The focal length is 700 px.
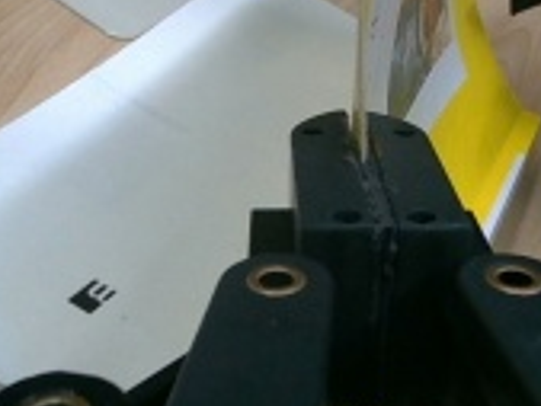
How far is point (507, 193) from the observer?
0.27 m

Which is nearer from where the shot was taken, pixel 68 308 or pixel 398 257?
pixel 398 257

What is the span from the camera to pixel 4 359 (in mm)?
201

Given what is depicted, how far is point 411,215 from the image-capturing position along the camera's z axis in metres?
0.09

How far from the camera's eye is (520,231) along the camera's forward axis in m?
0.28

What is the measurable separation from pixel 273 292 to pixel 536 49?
0.33 m

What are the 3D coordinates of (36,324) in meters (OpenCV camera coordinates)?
(-0.069, 0.036, 0.209)

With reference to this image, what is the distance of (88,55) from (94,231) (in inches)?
3.26

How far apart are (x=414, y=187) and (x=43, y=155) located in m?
0.18

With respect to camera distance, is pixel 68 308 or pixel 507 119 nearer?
pixel 68 308

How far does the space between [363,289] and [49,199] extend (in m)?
0.17

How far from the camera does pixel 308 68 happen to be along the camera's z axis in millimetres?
305

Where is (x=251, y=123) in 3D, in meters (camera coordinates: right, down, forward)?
(-0.007, -0.032, 0.277)

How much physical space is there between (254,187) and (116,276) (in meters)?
0.06

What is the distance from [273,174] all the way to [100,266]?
75 mm

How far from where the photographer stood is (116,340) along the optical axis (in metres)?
0.21

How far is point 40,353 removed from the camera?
0.20 metres

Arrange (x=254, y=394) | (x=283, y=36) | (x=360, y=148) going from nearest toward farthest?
(x=254, y=394) < (x=360, y=148) < (x=283, y=36)

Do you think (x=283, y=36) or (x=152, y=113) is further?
(x=283, y=36)

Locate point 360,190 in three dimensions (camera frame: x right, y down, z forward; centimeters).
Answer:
(1.3, -0.2, 10.0)

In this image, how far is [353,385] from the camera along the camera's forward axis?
90mm

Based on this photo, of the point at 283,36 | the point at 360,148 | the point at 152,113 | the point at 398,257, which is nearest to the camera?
the point at 398,257

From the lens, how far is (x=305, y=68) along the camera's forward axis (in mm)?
304
